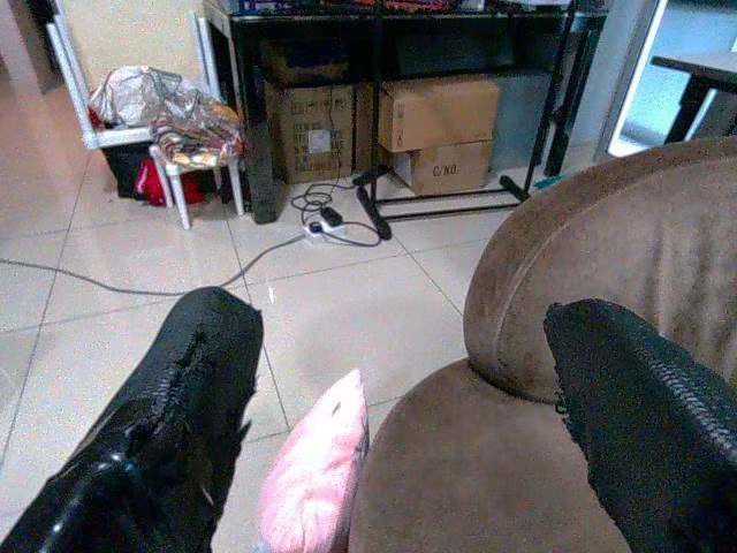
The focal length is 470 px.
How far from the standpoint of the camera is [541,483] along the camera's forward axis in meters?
0.501

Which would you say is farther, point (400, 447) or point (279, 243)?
point (279, 243)

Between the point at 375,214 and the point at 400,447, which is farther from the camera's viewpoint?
the point at 375,214

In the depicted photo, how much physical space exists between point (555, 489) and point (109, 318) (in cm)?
123.1

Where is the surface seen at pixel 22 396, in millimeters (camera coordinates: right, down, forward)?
(-813, 291, 1094)

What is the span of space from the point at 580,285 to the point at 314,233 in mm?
1179

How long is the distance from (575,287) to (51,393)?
45.83 inches

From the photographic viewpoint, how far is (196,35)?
6.295ft

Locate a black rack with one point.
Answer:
(381, 35)

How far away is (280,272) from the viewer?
1.486 metres

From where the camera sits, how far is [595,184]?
560 mm

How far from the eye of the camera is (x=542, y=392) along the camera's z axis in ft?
1.983

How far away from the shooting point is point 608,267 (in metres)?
0.540

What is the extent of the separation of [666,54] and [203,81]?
175.8 cm

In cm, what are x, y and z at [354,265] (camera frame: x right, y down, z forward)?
(-5.3, -2.1, 152.2)

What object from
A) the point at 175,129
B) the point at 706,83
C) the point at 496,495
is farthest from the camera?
the point at 175,129

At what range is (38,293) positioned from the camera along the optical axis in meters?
1.396

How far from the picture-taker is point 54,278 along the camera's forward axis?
57.25 inches
